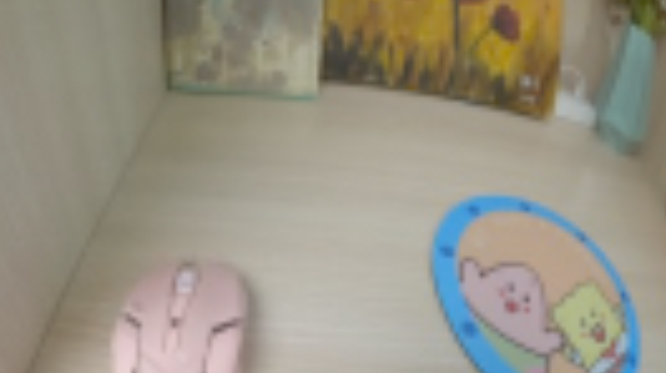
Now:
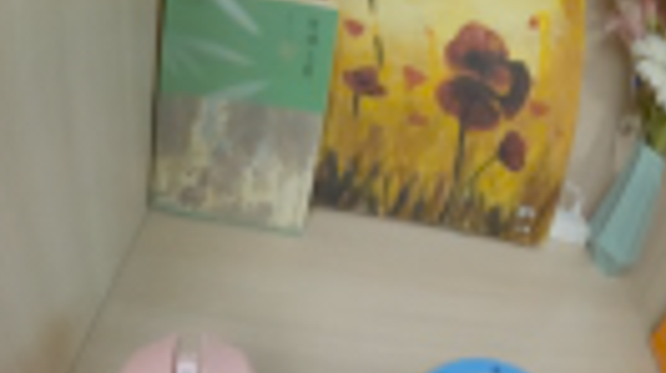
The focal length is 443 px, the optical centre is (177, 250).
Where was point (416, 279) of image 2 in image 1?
[432, 133]
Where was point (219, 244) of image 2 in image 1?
[238, 111]
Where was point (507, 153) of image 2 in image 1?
[501, 24]
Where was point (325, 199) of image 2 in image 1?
[334, 70]
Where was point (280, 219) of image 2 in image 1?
[293, 86]
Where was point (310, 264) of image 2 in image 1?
[328, 122]
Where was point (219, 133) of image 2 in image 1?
[227, 11]
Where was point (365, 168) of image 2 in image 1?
[369, 39]
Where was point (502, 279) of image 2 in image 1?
[515, 139]
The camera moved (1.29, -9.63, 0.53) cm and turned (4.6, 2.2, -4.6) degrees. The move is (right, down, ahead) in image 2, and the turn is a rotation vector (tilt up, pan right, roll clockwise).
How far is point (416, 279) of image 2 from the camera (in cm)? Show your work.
Match in image 1: (432, 133)
Lens distortion: too large to triangulate
Estimated depth ≈ 40.0 cm
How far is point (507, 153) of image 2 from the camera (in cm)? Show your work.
Match in image 1: (501, 24)
Lens distortion: too large to triangulate
Estimated depth ≈ 39.1 cm
